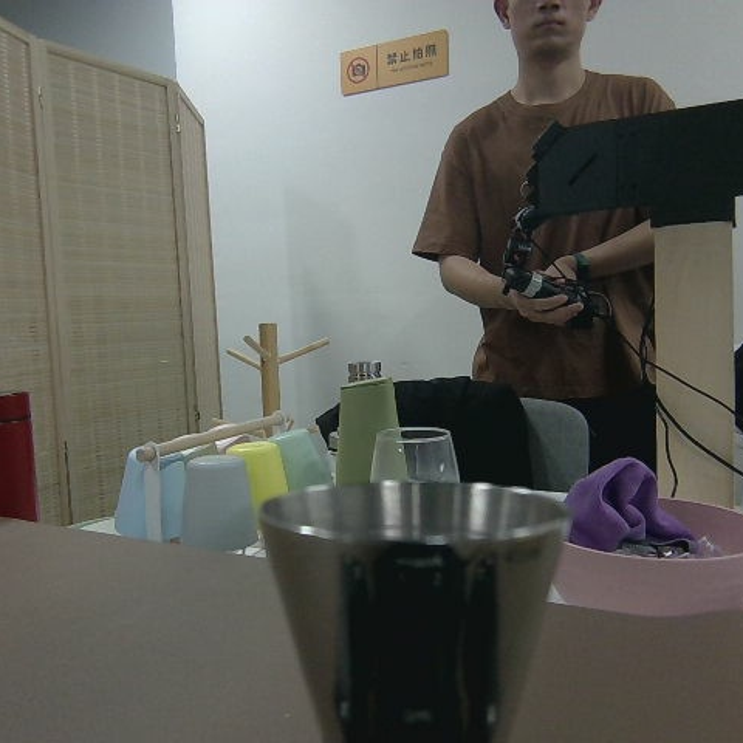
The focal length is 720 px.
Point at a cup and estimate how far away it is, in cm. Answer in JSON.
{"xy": [414, 584], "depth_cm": 19.7}
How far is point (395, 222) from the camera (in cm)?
252.5
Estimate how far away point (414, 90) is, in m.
2.476
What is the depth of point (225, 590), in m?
0.512
